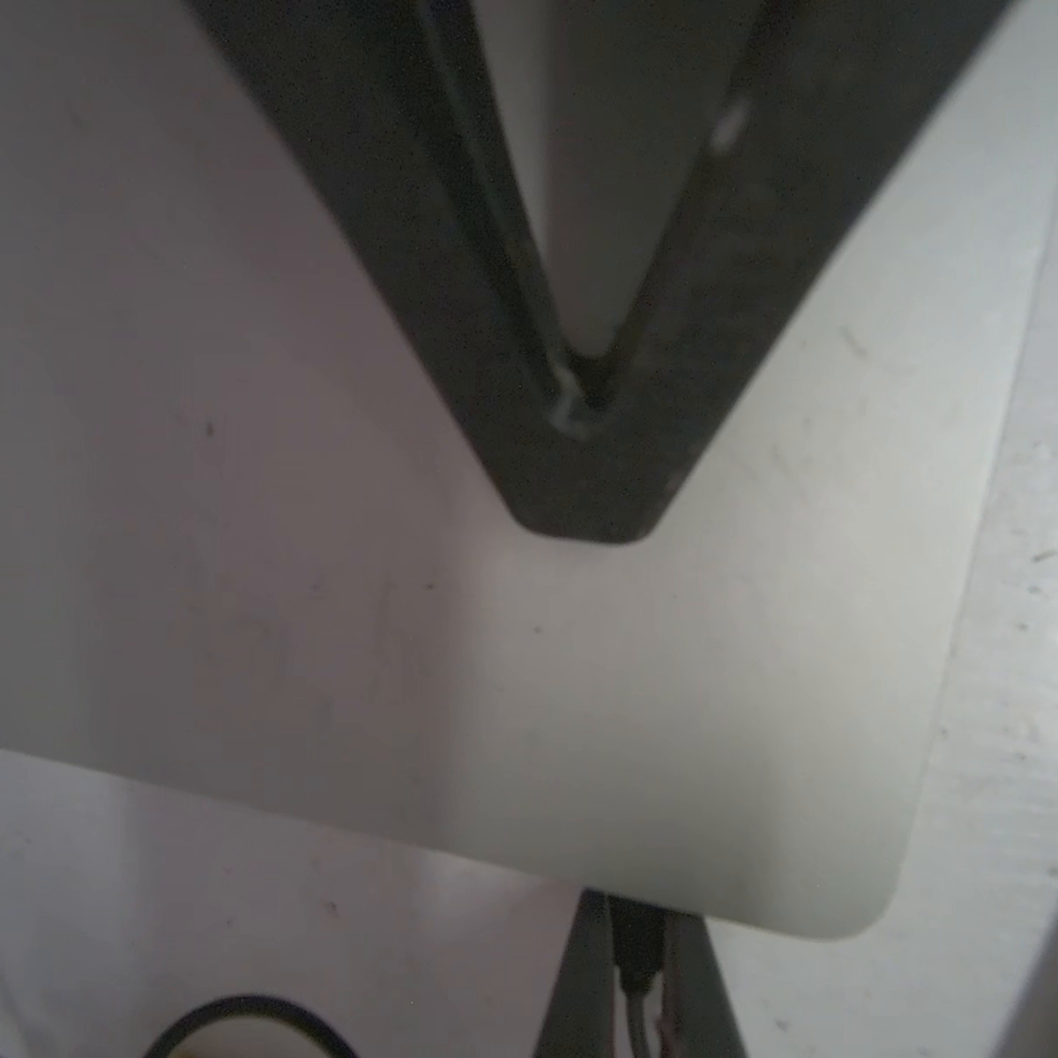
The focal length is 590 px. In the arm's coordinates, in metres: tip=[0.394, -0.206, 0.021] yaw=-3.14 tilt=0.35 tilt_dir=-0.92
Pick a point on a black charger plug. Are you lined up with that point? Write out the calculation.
Black charger plug: pixel (634, 944)
Spot straight below the gripper: (598, 877)
Gap right in the image: about 0.007 m
Gap up in the image: about -0.006 m
Image right, in the arm's axes = (cos(yaw), sin(yaw)) = (cos(-3.14), sin(-3.14)) = (-1.000, -0.002)
Image up, in the arm's axes = (-sin(yaw), cos(yaw)) = (0.002, -1.000)
Move = gap right * image right + gap up * image up = 0.007 * (-1.000, -0.002) + (-0.006) * (0.002, -1.000) = (-0.007, 0.006) m
New position = tip + move = (0.394, -0.206) + (-0.007, 0.006) = (0.387, -0.200) m
Distance to move = sqrt((-0.007)^2 + 0.006^2) = 0.009 m
Lined up (within 0.02 m)? 0.009 < 0.02, so yes
